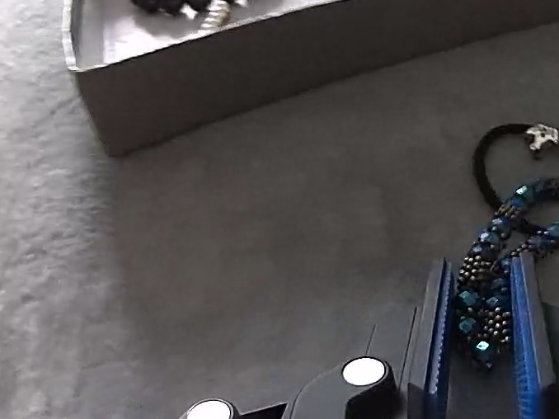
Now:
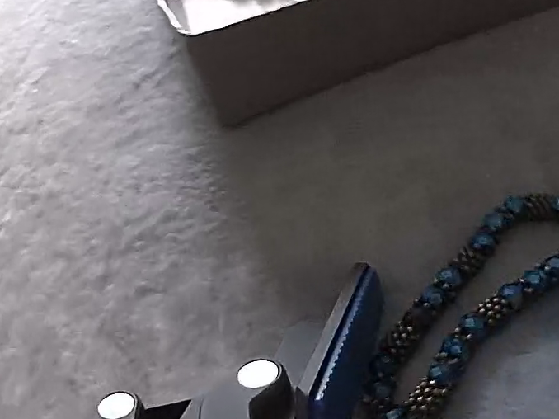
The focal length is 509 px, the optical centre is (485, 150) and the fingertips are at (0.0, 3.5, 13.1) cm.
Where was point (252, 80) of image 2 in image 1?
[141, 113]
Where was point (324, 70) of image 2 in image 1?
[202, 107]
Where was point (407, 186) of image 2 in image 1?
[252, 224]
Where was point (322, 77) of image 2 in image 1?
[201, 114]
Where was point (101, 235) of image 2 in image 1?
[2, 246]
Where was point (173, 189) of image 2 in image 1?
[63, 210]
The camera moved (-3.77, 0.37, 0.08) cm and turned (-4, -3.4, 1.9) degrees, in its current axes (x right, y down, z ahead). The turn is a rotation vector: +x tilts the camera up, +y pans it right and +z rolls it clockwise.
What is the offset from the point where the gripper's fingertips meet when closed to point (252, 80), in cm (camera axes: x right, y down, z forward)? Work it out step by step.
Same point in image 1: (141, 113)
Lens distortion: too large to triangulate
Depth ≈ 14.6 cm
Right of the camera ≈ -7.3 cm
Down from the camera ≈ -2.2 cm
Offset = (right, down, depth) − fingertips = (-7.3, -2.2, 14.6) − (0.0, 3.5, 13.1) = (-7.3, -5.7, 1.5) cm
If I closed now, would that point be between the fingertips? no
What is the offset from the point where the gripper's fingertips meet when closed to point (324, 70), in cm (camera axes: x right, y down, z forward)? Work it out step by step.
Same point in image 1: (202, 107)
Lens distortion: too large to triangulate
Depth ≈ 16.1 cm
Right of the camera ≈ -5.3 cm
Down from the camera ≈ -2.6 cm
Offset = (right, down, depth) − fingertips = (-5.3, -2.6, 16.1) − (0.0, 3.5, 13.1) = (-5.3, -6.1, 3.0) cm
If I closed now, would that point be between the fingertips? no
